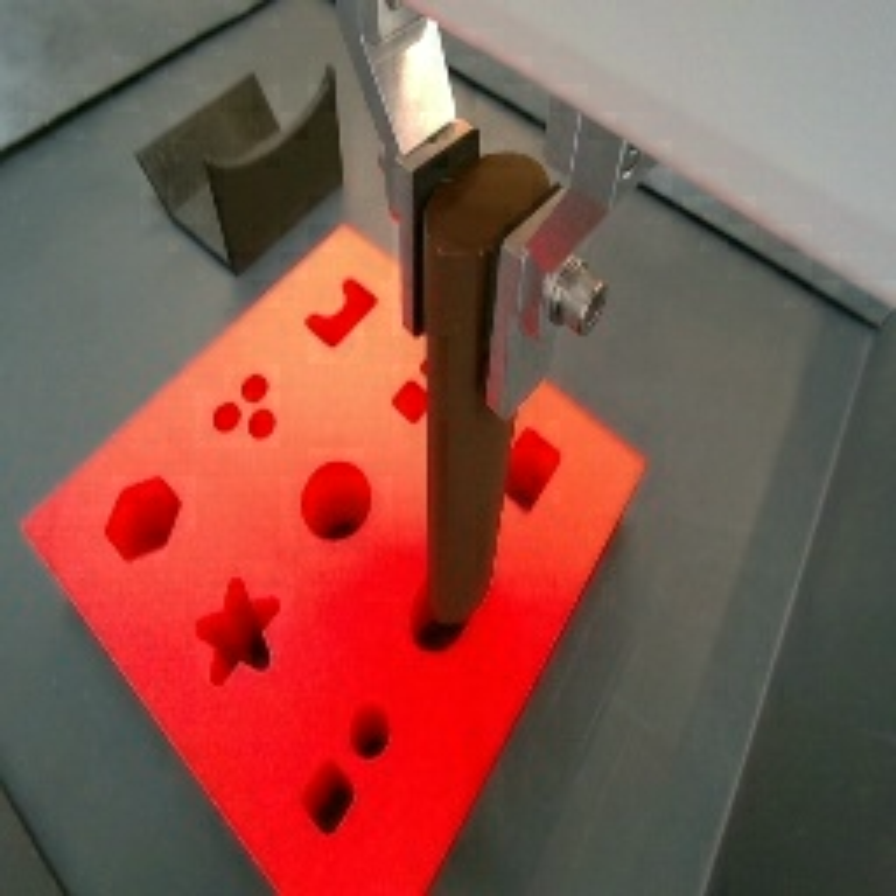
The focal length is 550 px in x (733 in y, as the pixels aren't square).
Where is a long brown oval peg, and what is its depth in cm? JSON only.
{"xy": [467, 218], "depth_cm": 12.3}
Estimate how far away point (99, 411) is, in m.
0.359
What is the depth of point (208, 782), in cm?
22.2
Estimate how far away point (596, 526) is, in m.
0.281
